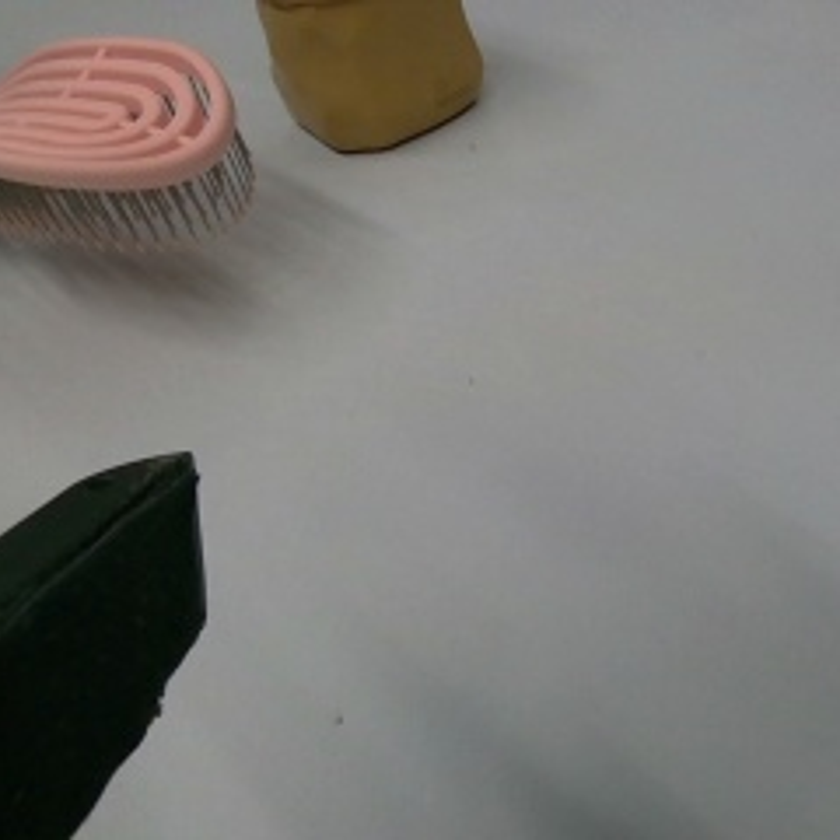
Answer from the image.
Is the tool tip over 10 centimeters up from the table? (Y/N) N
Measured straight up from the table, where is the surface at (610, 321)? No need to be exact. 0 centimeters
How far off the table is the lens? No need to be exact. 15 centimeters
